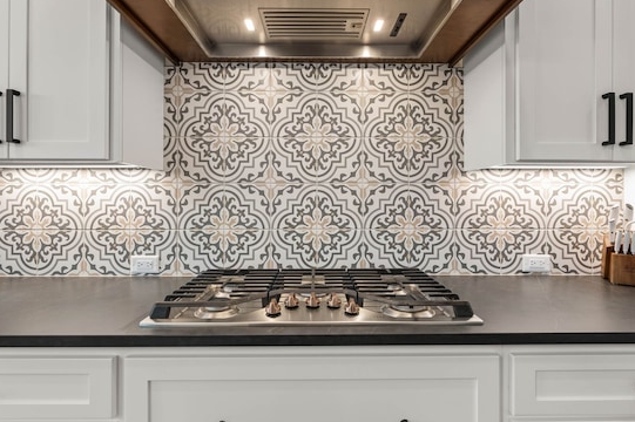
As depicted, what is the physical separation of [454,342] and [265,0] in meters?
1.05

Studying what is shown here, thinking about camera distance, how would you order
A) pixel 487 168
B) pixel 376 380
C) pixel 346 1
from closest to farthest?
1. pixel 376 380
2. pixel 346 1
3. pixel 487 168

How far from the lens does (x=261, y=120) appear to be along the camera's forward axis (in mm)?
1750

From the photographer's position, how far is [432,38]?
1469 millimetres

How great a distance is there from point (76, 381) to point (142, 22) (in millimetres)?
1050

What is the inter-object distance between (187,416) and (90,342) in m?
0.27

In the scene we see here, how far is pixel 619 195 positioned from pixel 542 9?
2.78 feet

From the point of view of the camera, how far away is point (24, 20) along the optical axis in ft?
4.46

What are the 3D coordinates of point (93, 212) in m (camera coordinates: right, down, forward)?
(-0.86, 0.01, 1.74)

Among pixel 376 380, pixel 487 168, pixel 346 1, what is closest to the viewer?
pixel 376 380

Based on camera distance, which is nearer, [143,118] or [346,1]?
[346,1]

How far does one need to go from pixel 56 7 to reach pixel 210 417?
4.15 feet

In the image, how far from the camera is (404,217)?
1765mm

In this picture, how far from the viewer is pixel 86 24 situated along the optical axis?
4.48 feet

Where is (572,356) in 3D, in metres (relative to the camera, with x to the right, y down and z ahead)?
(0.59, 0.34, 1.04)

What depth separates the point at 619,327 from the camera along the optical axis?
1.06 meters

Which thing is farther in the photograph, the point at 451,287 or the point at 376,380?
the point at 451,287

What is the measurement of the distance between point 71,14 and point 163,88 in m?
0.42

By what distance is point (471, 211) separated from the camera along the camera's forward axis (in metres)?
1.76

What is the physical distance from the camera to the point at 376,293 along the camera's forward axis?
1279 millimetres

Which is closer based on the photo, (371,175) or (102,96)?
(102,96)

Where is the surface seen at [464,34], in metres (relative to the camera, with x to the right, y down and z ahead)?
(0.48, -0.58, 1.46)

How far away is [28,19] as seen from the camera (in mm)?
1362
